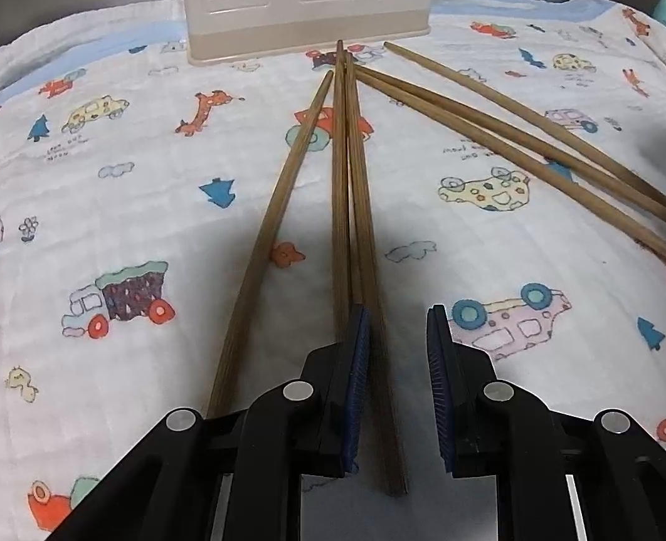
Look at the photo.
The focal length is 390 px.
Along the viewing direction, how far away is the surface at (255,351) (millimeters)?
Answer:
Roughly 132 millimeters.
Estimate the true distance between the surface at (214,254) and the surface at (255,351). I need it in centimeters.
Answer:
Around 4.4 centimeters, point to point.
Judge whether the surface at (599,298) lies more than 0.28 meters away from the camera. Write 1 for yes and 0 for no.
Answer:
0
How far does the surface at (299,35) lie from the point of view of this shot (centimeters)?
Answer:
Approximately 22.8 centimeters.
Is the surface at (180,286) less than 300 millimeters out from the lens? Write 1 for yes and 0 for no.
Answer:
1
